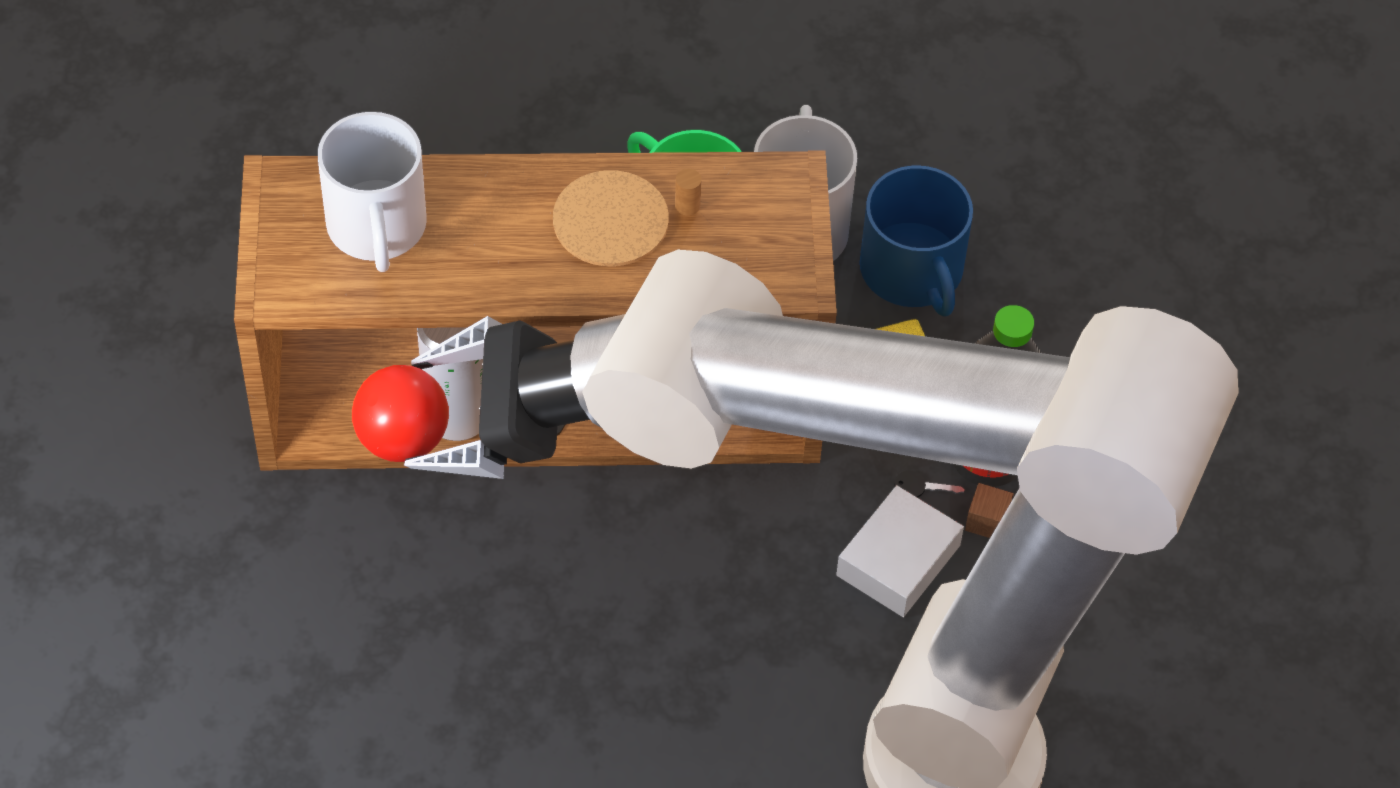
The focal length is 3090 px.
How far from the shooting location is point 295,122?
8.846 ft

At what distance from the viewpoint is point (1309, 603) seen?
2.46 metres

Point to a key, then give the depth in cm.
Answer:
(920,485), 250.5 cm

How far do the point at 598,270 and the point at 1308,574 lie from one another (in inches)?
24.52

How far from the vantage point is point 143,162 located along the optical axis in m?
2.67

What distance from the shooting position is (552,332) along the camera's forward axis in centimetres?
256.5

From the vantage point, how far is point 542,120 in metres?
2.71

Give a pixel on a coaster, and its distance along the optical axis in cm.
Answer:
[610, 218], 237.8 cm

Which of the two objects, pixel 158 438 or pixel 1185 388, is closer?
pixel 1185 388

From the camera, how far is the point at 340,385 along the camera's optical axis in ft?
8.30

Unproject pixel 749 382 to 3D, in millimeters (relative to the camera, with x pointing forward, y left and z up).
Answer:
(2086, -33, 8)

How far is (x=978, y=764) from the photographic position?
7.304 feet

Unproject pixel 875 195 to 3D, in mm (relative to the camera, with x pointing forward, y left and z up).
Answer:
(2585, -147, 166)

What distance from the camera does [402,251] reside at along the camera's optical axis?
7.734 ft

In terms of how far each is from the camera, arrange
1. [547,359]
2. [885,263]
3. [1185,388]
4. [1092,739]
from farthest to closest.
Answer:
[885,263], [1092,739], [547,359], [1185,388]

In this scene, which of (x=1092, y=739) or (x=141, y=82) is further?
(x=141, y=82)

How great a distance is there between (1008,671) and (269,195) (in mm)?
690

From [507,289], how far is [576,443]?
0.676ft

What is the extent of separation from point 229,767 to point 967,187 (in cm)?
81.6
